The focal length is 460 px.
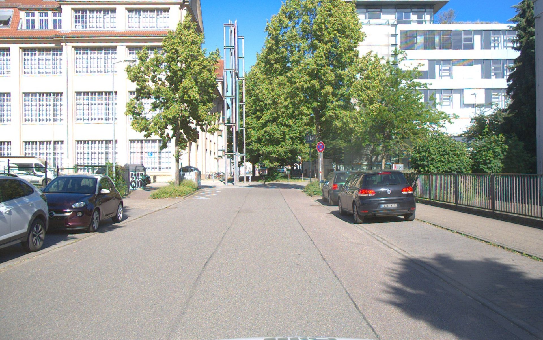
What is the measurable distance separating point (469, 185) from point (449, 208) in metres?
1.30

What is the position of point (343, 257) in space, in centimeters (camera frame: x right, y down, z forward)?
(120, 153, 806)

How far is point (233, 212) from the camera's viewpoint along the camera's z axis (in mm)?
17022

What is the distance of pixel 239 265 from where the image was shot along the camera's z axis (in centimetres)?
741

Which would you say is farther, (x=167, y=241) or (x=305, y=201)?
(x=305, y=201)

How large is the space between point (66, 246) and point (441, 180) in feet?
42.6

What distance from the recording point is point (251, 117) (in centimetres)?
5074

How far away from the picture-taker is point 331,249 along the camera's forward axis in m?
8.95

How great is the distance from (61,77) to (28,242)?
48599 mm

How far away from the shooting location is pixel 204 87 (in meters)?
28.6

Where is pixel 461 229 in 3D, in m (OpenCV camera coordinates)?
(4.41, 1.41, 10.88)

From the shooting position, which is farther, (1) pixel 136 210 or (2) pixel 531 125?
(2) pixel 531 125

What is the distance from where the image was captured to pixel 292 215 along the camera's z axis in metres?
15.8

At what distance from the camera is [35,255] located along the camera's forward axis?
8723 mm

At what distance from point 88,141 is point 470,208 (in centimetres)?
4659

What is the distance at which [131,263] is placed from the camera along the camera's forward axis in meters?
7.82

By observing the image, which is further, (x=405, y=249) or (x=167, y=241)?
(x=167, y=241)

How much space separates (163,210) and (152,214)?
72.7 inches

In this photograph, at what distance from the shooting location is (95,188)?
12590 millimetres

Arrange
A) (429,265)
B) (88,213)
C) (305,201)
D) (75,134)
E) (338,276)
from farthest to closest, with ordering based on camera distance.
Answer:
(75,134) > (305,201) > (88,213) > (429,265) > (338,276)

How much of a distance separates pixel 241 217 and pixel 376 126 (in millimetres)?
38520

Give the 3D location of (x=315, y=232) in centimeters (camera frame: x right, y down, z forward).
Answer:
(99, 155, 1137)

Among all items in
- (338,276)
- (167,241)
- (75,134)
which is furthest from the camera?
(75,134)
